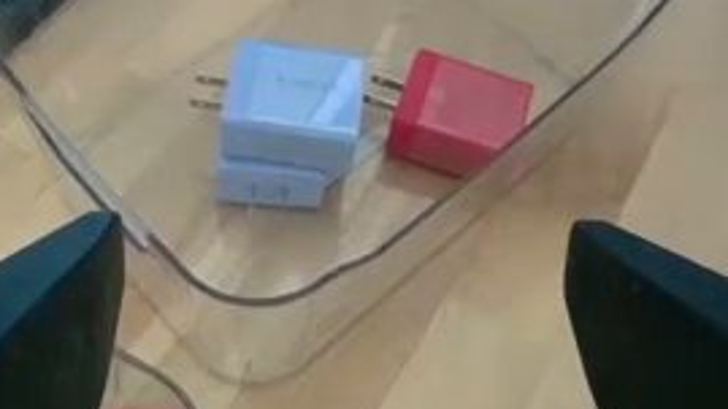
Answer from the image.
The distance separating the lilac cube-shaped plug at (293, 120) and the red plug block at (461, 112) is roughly 8.2 cm.
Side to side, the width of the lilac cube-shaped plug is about 5.5 cm.
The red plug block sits 38.7 cm from the camera.
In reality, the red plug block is 5.2 cm wide.
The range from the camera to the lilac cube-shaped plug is 35.4 cm.
